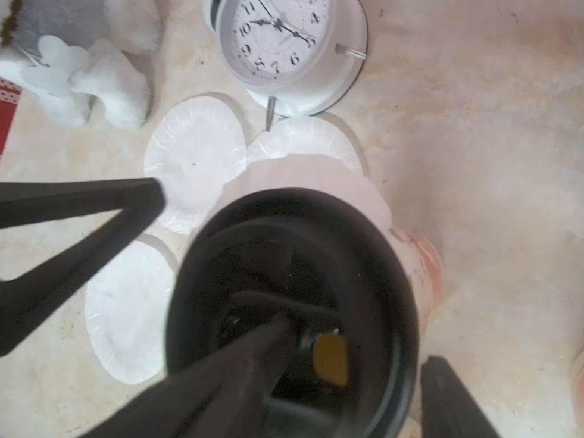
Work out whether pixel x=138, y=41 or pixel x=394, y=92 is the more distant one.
pixel x=138, y=41
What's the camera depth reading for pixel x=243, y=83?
291 mm
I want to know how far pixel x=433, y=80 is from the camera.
280 mm
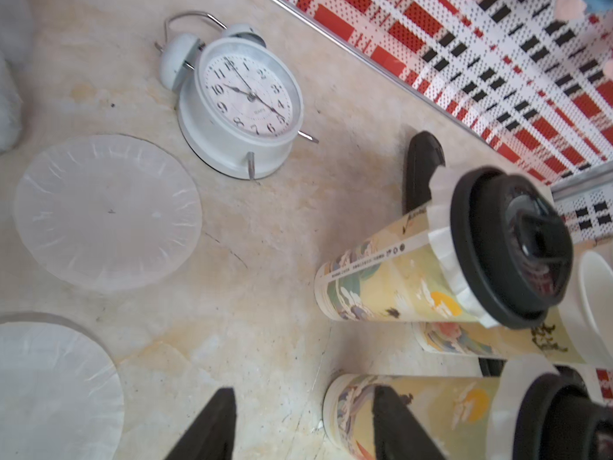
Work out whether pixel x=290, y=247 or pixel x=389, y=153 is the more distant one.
pixel x=389, y=153
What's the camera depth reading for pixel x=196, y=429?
73 mm
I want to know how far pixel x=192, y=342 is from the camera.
228 mm
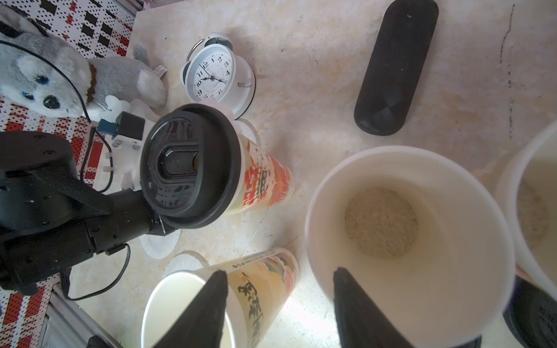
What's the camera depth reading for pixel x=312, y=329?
270 mm
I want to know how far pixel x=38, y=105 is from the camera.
293 mm
